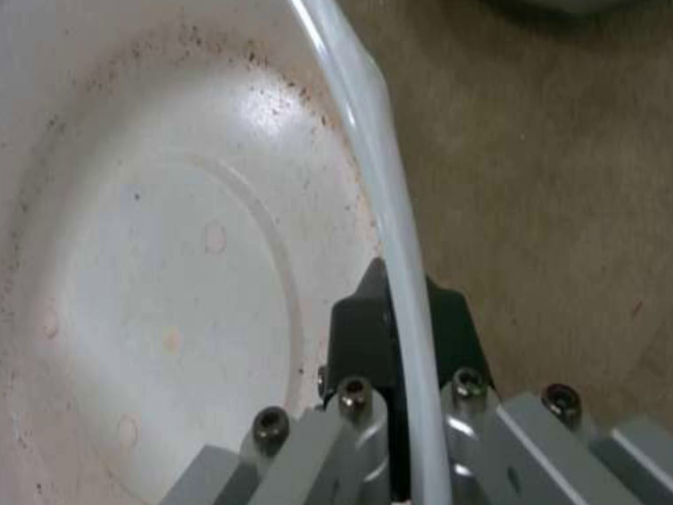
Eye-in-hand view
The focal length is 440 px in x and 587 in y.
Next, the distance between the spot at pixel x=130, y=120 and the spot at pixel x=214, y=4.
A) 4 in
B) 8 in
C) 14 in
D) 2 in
D) 2 in
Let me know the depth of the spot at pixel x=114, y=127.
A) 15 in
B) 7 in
B) 7 in
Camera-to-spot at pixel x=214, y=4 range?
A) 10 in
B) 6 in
B) 6 in
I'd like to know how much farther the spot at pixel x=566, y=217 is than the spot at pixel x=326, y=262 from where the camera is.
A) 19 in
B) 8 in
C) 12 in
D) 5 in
A) 19 in
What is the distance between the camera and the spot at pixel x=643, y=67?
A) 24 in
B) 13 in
A) 24 in
